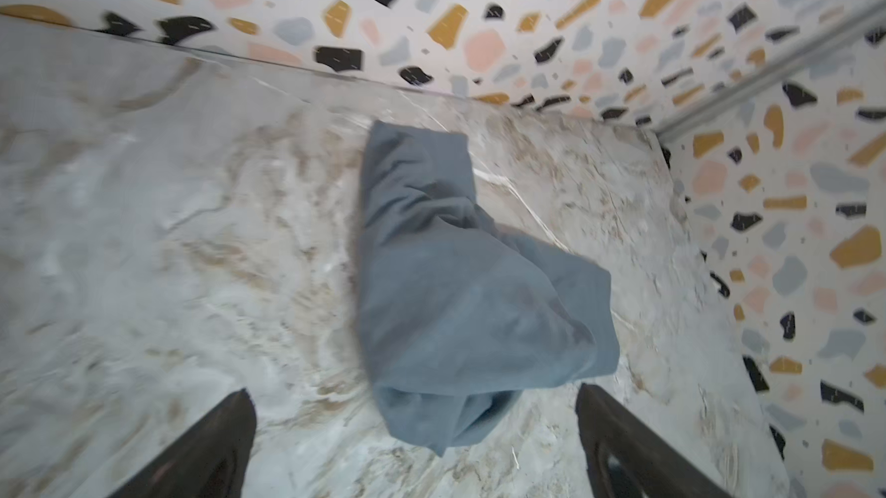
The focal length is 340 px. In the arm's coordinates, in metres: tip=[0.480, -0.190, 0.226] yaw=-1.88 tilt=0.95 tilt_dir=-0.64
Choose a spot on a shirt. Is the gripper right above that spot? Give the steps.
Shirt: at (461, 277)
Spot straight below the gripper: (304, 390)
Error right in the image ≈ 0.101 m
Error up in the image ≈ 0.077 m
Image right, in the arm's axes = (cos(yaw), sin(yaw)) = (cos(-1.88), sin(-1.88)) = (-0.304, -0.953)
Image up, in the arm's axes = (-sin(yaw), cos(yaw)) = (0.953, -0.304)
Move = error right × image right + error up × image up = 0.101 × (-0.304, -0.953) + 0.077 × (0.953, -0.304) = (0.043, -0.120) m
Target = tip + move = (0.480, -0.190) + (0.043, -0.120) = (0.523, -0.310) m
Length of the move = √(0.043² + (-0.120)²) = 0.127 m
Lined up (within 0.02 m)? 0.127 ≥ 0.02, so no
